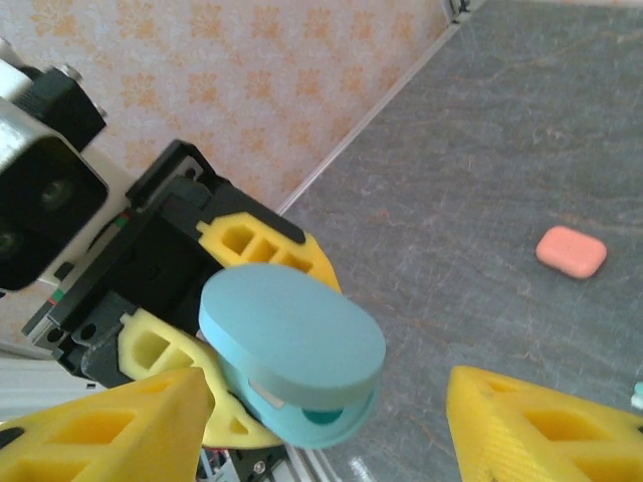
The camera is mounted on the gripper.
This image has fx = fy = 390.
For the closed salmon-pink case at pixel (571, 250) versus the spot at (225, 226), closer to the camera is the spot at (225, 226).
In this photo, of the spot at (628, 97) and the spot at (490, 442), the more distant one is the spot at (628, 97).
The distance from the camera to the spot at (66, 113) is 111 mm.
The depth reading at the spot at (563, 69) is 541 mm.
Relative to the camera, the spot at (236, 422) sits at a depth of 122 mm.
